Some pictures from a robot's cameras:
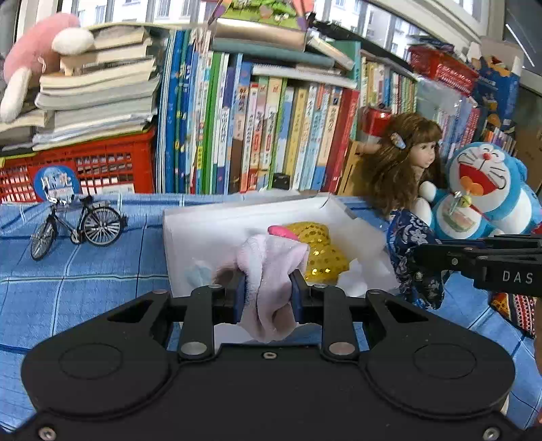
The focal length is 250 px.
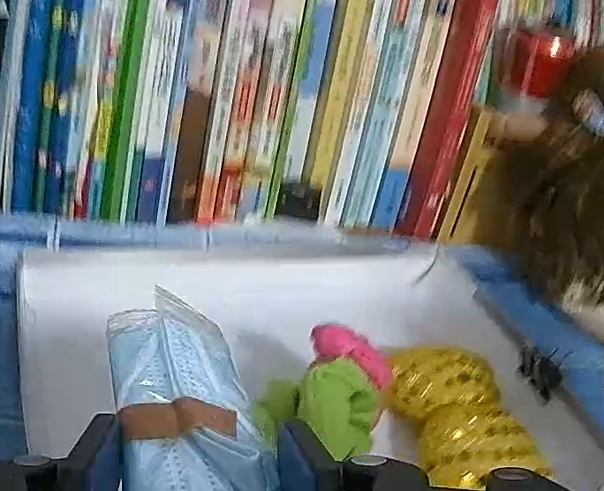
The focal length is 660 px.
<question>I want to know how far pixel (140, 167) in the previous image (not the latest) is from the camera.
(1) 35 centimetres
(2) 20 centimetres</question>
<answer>(1) 35 centimetres</answer>
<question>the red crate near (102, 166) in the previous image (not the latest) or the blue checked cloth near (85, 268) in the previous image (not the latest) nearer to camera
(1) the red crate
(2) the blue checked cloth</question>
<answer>(2) the blue checked cloth</answer>
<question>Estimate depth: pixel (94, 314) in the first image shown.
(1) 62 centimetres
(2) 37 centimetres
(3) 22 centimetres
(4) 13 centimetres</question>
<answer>(3) 22 centimetres</answer>
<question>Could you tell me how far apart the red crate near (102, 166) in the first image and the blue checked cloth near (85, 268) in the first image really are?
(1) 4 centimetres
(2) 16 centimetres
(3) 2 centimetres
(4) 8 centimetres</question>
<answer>(2) 16 centimetres</answer>
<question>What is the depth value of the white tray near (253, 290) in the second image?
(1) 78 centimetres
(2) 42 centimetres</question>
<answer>(2) 42 centimetres</answer>
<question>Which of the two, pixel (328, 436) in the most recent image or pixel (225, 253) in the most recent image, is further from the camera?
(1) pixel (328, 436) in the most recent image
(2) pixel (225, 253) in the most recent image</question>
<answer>(2) pixel (225, 253) in the most recent image</answer>
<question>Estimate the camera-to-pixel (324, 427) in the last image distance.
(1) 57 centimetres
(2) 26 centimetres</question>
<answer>(2) 26 centimetres</answer>
